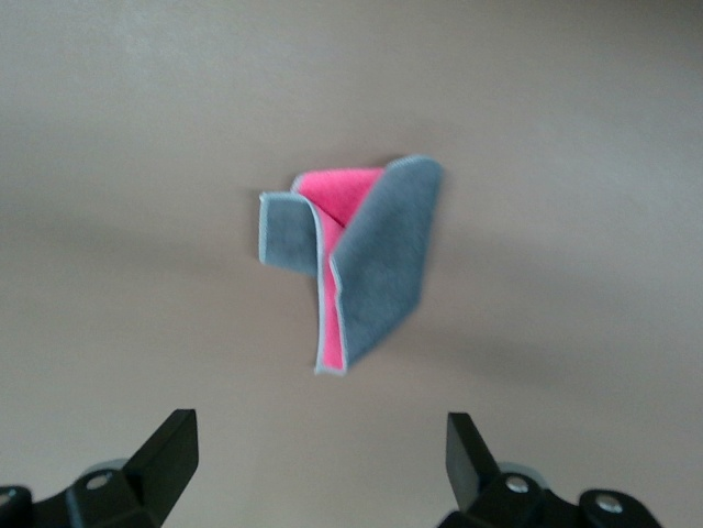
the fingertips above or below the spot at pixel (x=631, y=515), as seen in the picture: above
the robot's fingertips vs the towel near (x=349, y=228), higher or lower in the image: lower
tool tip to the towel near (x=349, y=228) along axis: 22.0 cm
